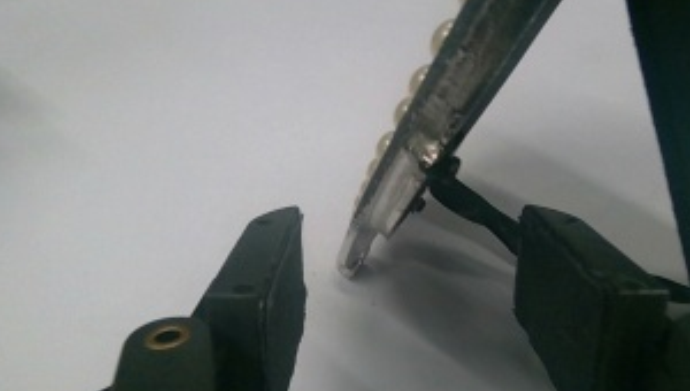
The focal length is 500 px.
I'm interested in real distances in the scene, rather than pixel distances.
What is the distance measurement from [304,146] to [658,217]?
145mm

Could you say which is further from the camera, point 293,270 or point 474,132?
point 474,132

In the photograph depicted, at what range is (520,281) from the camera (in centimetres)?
9.8

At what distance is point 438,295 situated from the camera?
0.16 meters

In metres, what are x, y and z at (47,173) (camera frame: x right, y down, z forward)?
(-0.132, -0.010, 0.228)

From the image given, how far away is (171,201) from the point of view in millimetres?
208

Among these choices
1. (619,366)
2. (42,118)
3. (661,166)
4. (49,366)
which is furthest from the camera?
(42,118)

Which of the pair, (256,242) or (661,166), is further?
(661,166)

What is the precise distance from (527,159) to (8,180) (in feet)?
0.74

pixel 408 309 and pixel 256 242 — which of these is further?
pixel 408 309

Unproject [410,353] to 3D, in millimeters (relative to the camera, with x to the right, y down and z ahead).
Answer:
(20, 48, 151)

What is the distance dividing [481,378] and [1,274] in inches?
6.88

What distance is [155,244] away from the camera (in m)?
0.19

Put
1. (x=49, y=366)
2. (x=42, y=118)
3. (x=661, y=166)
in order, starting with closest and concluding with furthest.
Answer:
(x=49, y=366) < (x=661, y=166) < (x=42, y=118)

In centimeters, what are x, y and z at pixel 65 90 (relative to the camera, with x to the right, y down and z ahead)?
(-15.0, -5.6, 27.7)

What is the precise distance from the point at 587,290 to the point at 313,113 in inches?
7.31

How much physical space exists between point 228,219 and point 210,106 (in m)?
0.08

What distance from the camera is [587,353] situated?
0.238 feet

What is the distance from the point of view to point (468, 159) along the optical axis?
21.0 cm

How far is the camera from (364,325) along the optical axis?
0.522ft

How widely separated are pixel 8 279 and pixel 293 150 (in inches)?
4.68

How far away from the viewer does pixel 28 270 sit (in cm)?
18.9

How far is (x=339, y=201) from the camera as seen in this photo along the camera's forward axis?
200mm
